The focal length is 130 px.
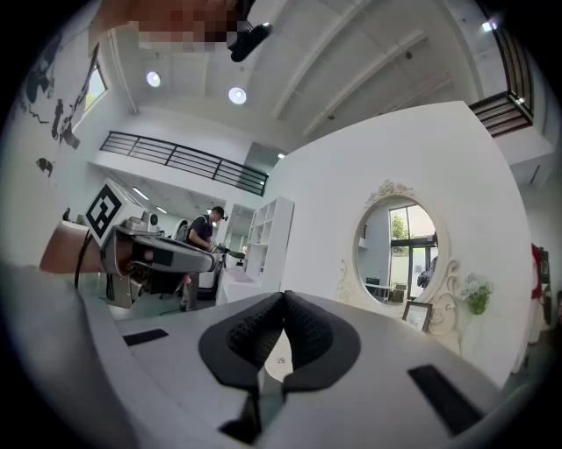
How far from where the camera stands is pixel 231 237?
501.0 cm

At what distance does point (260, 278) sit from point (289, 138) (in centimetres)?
484.8

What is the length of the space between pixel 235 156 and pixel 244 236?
301.5 cm

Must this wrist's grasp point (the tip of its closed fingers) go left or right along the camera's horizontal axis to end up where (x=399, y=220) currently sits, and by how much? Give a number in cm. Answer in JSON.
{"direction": "right", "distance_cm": 69.5}

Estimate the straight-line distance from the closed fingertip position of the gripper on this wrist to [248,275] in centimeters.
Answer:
200.6

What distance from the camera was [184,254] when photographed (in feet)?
0.474

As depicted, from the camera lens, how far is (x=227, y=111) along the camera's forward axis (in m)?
3.590

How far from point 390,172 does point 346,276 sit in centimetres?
76.4

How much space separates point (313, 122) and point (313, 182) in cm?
375.4

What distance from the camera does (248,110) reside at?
3.681 m

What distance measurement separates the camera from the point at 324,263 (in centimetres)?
107.1

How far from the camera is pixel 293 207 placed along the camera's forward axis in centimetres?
185.9

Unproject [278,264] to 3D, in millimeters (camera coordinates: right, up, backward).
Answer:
(-42, -513, -1629)

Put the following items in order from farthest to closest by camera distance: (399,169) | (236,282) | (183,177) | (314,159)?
(183,177), (314,159), (236,282), (399,169)

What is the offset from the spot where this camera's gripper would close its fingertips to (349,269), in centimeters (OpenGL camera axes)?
(44.1, -24.6, -67.8)

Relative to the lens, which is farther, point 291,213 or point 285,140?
point 285,140

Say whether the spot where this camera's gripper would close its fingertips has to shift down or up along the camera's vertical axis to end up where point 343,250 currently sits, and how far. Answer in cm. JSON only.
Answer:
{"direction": "down", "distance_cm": 14.7}

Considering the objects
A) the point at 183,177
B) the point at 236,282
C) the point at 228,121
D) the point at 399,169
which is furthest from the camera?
the point at 228,121

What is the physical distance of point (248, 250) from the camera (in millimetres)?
2217

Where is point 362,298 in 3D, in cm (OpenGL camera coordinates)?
(46.2, -43.4, -64.0)

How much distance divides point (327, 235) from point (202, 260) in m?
1.106

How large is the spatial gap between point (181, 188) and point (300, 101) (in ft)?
14.716

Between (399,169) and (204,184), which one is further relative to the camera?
(204,184)

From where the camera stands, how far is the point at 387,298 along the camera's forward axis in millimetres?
548

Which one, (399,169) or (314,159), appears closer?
(399,169)

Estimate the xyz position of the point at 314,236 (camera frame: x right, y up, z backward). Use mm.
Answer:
(326, -126, -1297)

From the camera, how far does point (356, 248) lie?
31.89 inches
